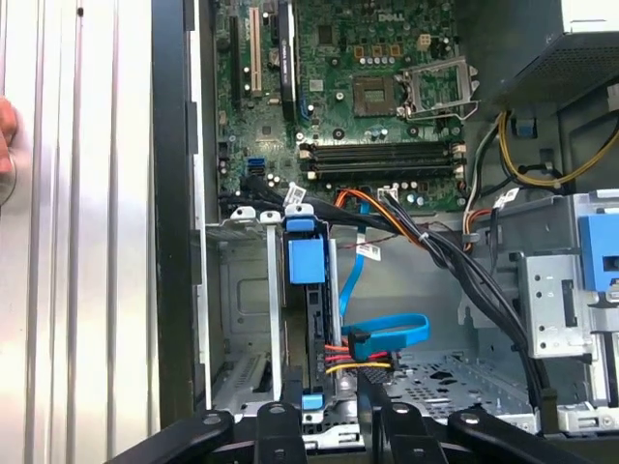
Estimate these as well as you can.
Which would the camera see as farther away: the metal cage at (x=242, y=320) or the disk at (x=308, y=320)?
That's the metal cage.

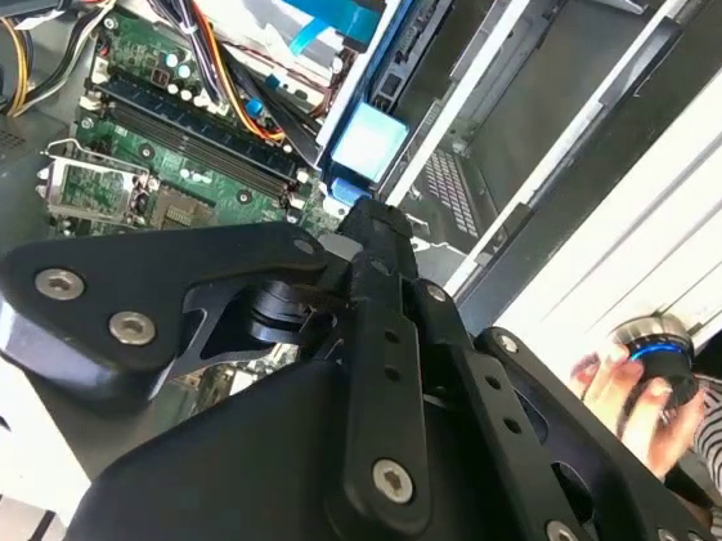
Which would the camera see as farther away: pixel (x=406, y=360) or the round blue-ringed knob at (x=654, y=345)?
That's the round blue-ringed knob at (x=654, y=345).

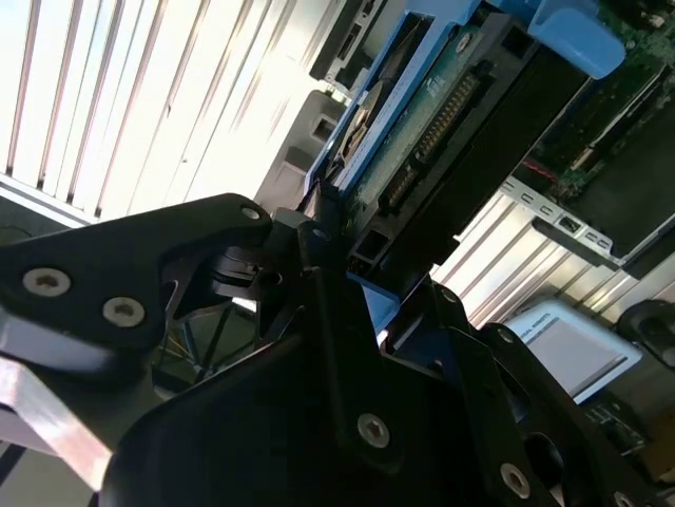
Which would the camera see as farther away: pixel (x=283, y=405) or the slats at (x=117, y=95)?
That's the slats at (x=117, y=95).

